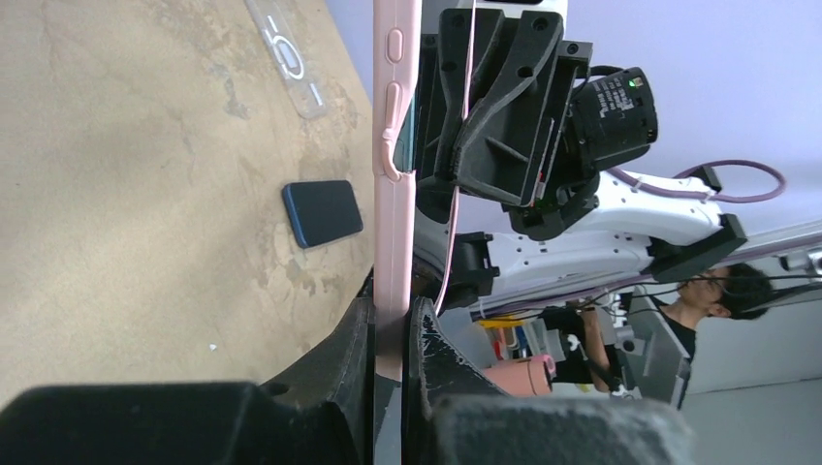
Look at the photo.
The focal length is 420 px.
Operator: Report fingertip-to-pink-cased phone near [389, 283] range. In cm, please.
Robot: 3.1
